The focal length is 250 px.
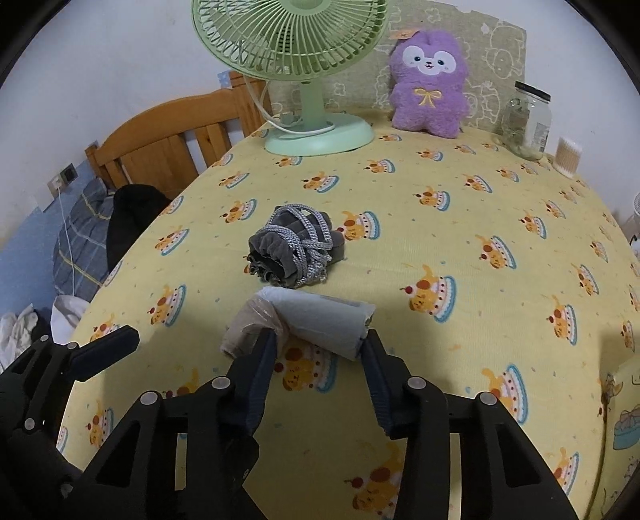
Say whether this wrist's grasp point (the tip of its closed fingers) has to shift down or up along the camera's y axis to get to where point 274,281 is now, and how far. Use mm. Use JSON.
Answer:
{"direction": "up", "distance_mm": 32}

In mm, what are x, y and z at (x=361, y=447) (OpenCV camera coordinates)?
(21, 82, 95)

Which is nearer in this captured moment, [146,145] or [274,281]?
[274,281]

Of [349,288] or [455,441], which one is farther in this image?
[349,288]

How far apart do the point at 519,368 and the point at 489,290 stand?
5.9 centimetres

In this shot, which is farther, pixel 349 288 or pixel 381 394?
pixel 349 288

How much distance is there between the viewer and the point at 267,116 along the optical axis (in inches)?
10.60

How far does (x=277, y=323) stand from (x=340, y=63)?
0.285 meters

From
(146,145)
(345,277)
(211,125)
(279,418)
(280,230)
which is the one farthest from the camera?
(146,145)

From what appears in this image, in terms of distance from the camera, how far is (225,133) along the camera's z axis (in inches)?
20.98

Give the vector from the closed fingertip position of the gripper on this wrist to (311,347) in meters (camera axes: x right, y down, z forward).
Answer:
(-0.005, 0.005, 0.004)

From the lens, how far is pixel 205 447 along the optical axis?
1.86 inches

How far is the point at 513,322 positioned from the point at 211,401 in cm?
17.0

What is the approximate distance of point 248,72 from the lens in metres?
0.192

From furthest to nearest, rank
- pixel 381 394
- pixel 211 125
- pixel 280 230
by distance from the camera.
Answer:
pixel 211 125
pixel 280 230
pixel 381 394

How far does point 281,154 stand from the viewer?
314mm

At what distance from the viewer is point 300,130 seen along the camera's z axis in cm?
31.0

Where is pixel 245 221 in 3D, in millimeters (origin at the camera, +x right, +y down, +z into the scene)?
(-67, -48, 216)

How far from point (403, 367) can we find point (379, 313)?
0.188 ft

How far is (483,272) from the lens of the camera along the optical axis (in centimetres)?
15.0

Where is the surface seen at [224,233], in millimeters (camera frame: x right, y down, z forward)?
(-84, -37, 210)

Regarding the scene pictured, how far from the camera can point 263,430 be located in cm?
10.5

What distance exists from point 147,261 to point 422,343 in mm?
244

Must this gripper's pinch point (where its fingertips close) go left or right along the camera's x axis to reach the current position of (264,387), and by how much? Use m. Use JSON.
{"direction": "left", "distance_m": 0.021}

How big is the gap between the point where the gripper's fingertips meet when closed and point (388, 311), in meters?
0.045

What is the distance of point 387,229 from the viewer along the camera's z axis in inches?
7.41

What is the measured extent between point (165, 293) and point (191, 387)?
0.284 feet
